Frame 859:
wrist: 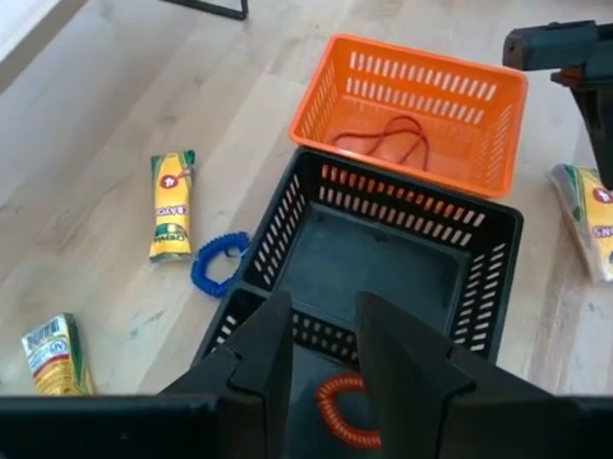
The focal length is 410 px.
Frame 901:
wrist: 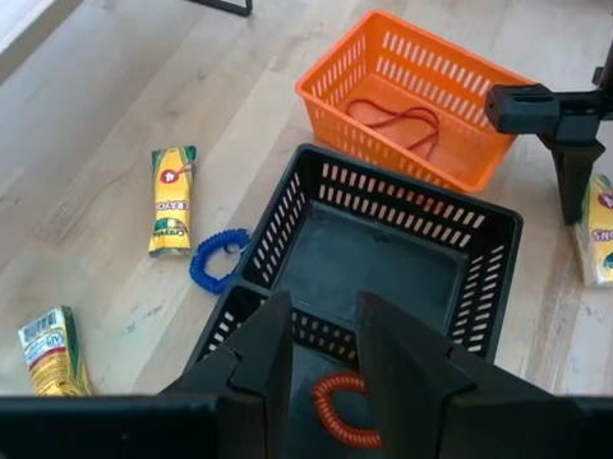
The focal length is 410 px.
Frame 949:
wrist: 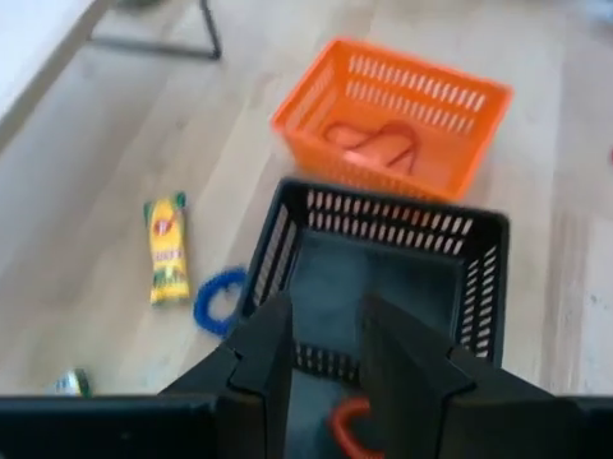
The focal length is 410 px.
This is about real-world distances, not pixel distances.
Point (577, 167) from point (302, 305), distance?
25.2 cm

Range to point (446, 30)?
43.4 cm

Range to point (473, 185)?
34.8 cm

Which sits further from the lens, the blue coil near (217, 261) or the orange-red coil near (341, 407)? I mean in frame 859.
the blue coil

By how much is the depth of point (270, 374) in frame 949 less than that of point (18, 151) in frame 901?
28.8 cm

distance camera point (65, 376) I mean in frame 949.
27.8 cm

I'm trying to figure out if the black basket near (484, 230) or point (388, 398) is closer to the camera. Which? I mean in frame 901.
point (388, 398)

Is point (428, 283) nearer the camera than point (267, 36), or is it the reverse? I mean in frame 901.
point (428, 283)

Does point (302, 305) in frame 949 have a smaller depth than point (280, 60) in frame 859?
yes

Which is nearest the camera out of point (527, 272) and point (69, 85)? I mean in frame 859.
point (527, 272)

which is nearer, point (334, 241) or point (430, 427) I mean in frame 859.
point (430, 427)

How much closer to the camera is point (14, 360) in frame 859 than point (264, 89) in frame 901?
10.5 cm

